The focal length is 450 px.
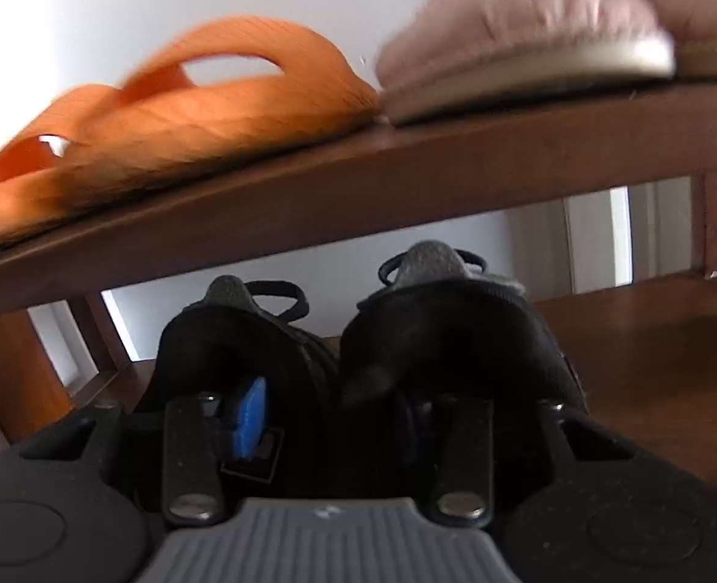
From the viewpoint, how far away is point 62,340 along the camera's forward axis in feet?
1.52

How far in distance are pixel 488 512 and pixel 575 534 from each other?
0.046ft

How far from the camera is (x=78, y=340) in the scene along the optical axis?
0.48 meters

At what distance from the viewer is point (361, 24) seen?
36.8 cm

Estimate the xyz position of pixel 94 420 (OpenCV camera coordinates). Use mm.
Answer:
(-55, 28, 80)

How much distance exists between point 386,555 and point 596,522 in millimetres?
32

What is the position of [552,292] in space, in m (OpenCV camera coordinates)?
(0.186, 0.003, 0.402)

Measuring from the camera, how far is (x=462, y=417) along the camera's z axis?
87 millimetres

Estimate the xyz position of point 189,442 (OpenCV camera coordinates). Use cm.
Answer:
(-3.1, 2.8, 7.6)

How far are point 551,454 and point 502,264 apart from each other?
1.162 feet

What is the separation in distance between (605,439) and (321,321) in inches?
15.80

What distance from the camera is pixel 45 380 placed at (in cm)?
40.4

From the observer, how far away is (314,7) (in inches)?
14.53

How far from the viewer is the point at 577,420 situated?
84 mm

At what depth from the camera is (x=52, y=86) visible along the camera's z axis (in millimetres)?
459

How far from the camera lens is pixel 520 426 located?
0.284 feet

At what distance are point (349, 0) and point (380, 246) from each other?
9.46 inches
